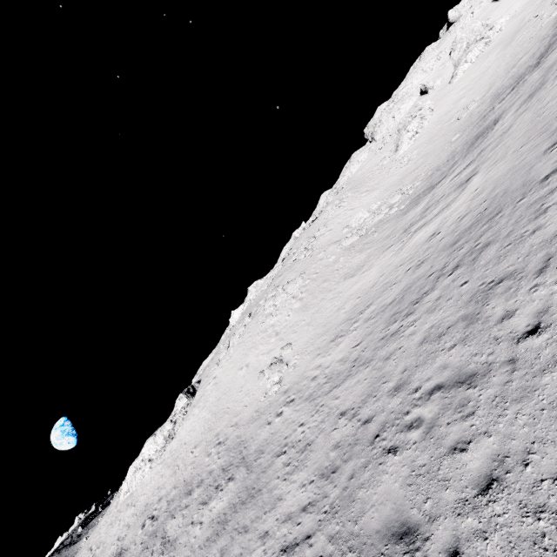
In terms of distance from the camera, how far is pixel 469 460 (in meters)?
6.24

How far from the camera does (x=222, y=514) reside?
14.8 metres

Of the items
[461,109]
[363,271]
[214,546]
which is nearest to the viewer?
[214,546]

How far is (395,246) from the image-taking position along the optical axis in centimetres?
2258

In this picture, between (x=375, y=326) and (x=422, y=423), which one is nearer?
(x=422, y=423)

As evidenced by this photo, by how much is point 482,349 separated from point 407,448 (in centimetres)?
362

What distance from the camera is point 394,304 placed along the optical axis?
51.3 feet

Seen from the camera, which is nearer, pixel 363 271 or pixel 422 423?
pixel 422 423

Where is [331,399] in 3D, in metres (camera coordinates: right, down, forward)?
(2.66, 6.14, 14.08)

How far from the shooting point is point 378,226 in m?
29.5

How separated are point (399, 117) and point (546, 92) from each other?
145 feet

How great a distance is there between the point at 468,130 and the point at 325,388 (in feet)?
105

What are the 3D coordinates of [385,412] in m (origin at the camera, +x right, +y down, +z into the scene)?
(3.82, 4.78, 9.97)

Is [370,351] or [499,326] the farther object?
[370,351]

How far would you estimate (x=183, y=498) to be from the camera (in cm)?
2033

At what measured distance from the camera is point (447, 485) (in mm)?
6270

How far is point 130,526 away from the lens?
24.7m

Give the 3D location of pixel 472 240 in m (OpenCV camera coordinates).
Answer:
(9.21, -1.80, 13.25)

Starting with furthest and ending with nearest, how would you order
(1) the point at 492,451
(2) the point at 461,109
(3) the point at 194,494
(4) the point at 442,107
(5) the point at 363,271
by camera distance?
(4) the point at 442,107 > (2) the point at 461,109 > (5) the point at 363,271 > (3) the point at 194,494 > (1) the point at 492,451

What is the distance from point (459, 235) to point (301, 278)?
66.0 ft

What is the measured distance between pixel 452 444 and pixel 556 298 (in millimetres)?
4675

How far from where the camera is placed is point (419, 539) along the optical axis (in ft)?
19.6

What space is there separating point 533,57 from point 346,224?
82.4ft
